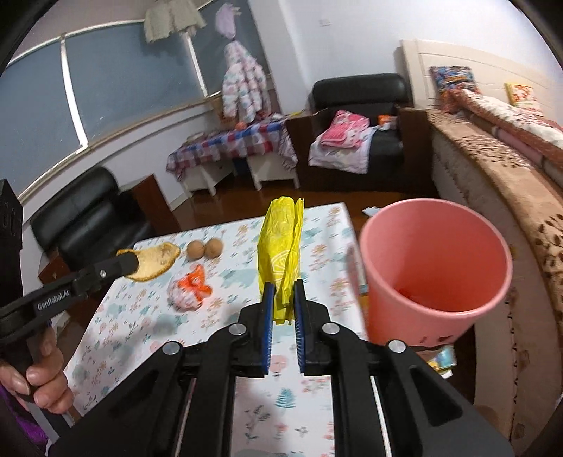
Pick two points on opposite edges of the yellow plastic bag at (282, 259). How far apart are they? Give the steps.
Actual span ≈ 2.7 cm
Opposite edges: (258, 258), (299, 261)
Apparent span = √((299 - 258)² + (261 - 258)²) = 41 px
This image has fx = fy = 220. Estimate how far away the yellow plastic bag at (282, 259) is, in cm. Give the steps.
Distance from the camera = focal length · actual span / apparent span = 220 · 2.7 / 41 = 14.5 cm
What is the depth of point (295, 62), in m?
1.47
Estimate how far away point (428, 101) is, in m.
1.19
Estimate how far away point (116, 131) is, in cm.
130.3
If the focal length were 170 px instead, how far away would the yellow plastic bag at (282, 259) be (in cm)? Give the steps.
Distance from the camera = focal length · actual span / apparent span = 170 · 2.7 / 41 = 11.2 cm
